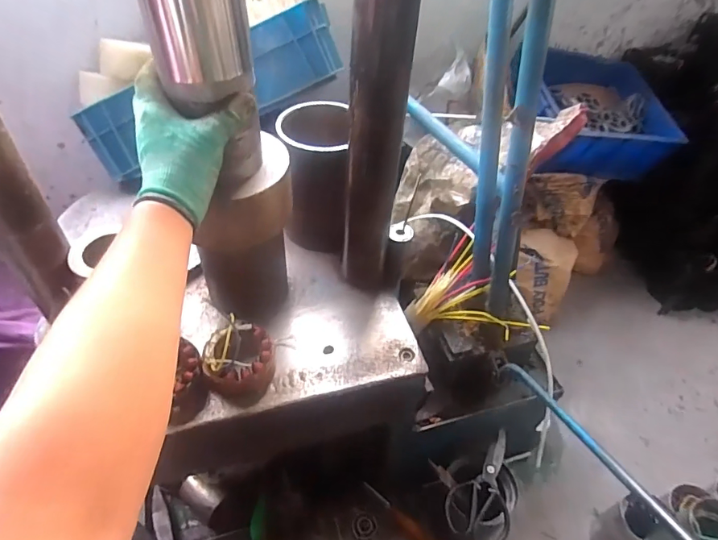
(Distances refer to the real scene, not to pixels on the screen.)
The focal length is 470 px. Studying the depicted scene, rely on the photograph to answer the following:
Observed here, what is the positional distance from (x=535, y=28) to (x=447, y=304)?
15.76 inches

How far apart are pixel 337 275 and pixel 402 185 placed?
0.837 feet

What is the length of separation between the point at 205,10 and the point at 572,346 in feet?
3.502

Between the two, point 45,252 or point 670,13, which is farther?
point 670,13

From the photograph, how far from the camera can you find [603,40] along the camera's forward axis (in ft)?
4.182

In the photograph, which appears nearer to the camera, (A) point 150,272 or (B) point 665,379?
(A) point 150,272

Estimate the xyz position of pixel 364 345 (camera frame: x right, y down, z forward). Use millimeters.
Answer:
(7, 101, 628)

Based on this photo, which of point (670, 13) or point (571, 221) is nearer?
point (571, 221)

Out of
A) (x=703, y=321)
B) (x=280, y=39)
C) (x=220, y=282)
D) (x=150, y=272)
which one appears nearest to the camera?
(x=150, y=272)

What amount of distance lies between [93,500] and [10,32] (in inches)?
37.70

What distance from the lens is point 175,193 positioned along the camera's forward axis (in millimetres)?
407

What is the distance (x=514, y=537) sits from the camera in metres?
0.853

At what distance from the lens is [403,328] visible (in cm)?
64.6

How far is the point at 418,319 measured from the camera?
74.1cm

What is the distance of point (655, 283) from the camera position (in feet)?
4.362

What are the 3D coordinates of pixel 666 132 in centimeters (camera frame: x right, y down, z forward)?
(74.9, -33.4, 116.4)

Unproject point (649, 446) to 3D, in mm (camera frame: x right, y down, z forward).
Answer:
(626, 382, 1019)

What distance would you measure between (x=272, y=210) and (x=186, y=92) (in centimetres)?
14.6

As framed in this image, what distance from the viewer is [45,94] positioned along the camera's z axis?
3.042 feet

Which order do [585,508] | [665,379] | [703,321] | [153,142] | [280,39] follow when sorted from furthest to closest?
[703,321]
[665,379]
[585,508]
[280,39]
[153,142]

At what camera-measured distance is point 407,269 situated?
2.729 ft

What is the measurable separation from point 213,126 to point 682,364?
125.2cm

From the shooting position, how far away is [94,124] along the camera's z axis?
0.718 metres
